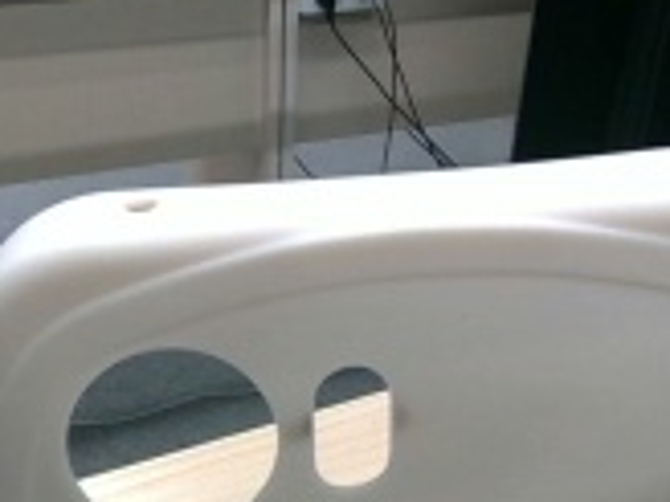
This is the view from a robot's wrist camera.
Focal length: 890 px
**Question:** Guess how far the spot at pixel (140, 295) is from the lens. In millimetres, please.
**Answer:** 74 millimetres

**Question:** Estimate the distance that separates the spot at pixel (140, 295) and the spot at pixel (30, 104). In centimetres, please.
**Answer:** 159.0 centimetres

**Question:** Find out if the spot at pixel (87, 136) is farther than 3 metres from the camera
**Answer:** no

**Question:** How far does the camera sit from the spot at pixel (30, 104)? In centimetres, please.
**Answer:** 155.2 centimetres

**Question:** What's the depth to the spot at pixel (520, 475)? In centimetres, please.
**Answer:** 8.5 centimetres

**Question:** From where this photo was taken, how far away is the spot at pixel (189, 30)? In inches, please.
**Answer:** 63.3 inches

